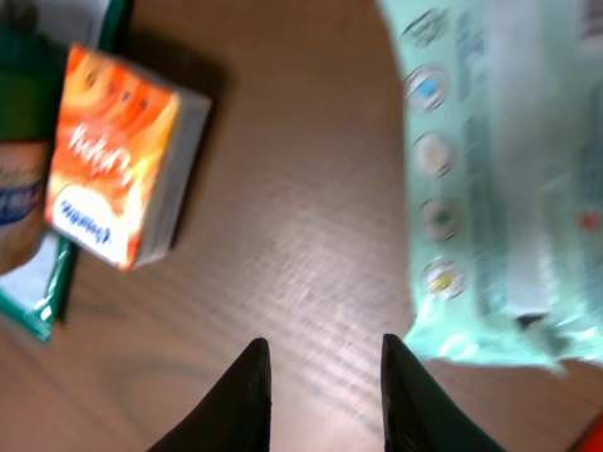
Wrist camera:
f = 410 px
**Would going 20 mm forward take the gripper's fingertips beyond the blue-green packet at pixel (553, 82)?
a: Yes b: No**
b: No

**For a robot that picked up the blue-green packet at pixel (553, 82), which way would it carry it to reach the thin orange packet at pixel (131, 119), left or right in the frame?
a: right b: left**
b: left

